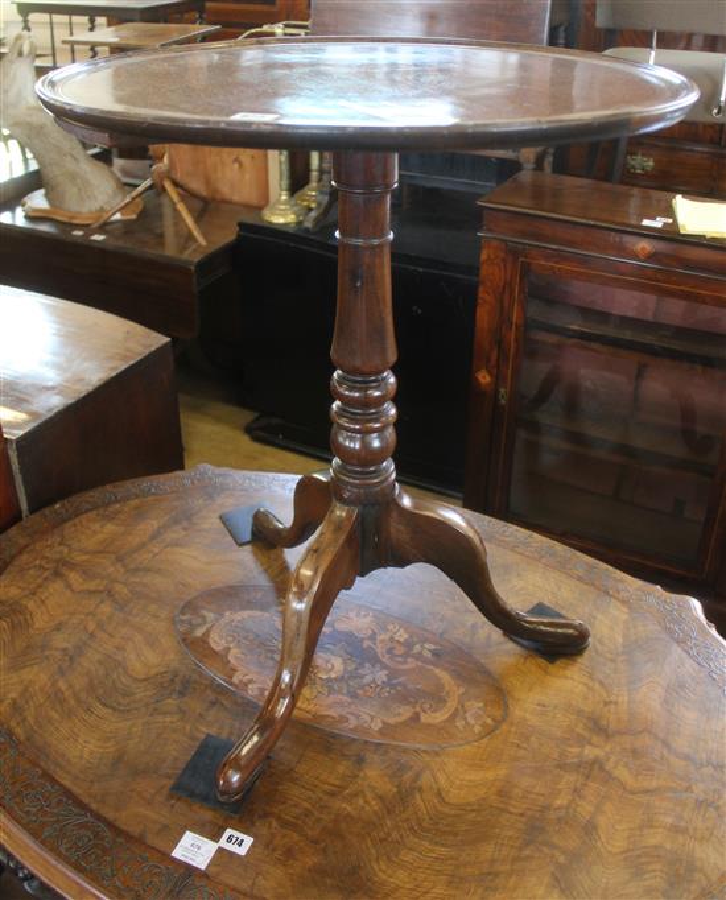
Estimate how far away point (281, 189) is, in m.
2.31
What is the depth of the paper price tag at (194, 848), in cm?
92.8
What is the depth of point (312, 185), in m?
2.38
